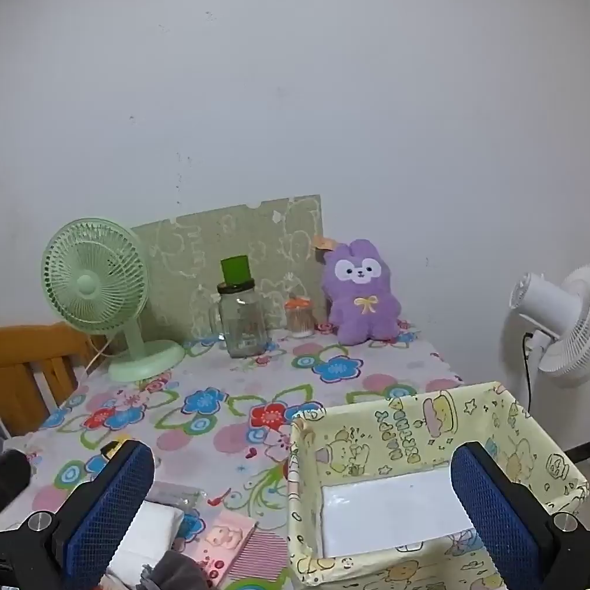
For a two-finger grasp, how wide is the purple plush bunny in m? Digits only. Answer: 0.12
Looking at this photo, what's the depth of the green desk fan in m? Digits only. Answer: 0.52
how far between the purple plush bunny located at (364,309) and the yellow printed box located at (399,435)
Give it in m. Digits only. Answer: 0.37
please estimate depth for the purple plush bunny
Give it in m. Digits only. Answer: 0.65
